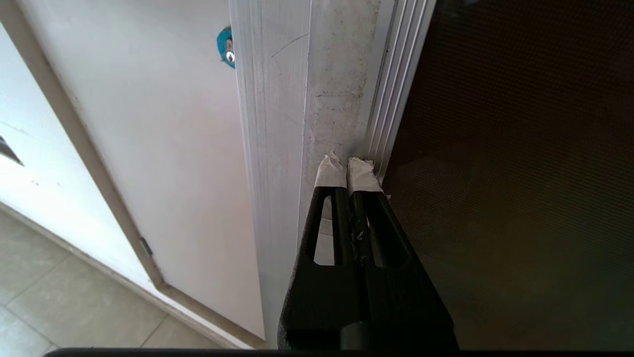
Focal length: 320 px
Give an estimate of the distance between the point at (160, 132) and the point at (85, 249). I need it in m. Reply in plain English.
The 3D distance between the point at (160, 132) and the point at (85, 249) comes to 1.13m.

Report the point-to-point distance between the point at (173, 44) and the point at (79, 232). I need it in m. Reply in plain English.
The straight-line distance between the point at (173, 44) and the point at (79, 232) is 1.15m.

What's the depth to the point at (184, 283)? I need it in m. Reply in plain English.
In camera coordinates, the point at (184, 283) has a depth of 1.13m.

From the point at (130, 302), how far is the point at (117, 284)? I need it in m. Reply in plain English.
Going straight from the point at (130, 302) to the point at (117, 284) covers 0.12m.

I'm trying to tell which is farther from the camera, the point at (173, 44) or the point at (85, 249). Reply in plain English.
Seen from the camera, of the point at (173, 44) and the point at (85, 249) the further one is the point at (85, 249).

How far back from the point at (160, 132) is the point at (79, 232) along the optical axis? I need it in m. Reply in plain English.
The range offset of the point at (79, 232) beyond the point at (160, 132) is 0.65m.

Does the point at (130, 302) sit beyond the 0.9m mark from the camera? Yes or no?
yes

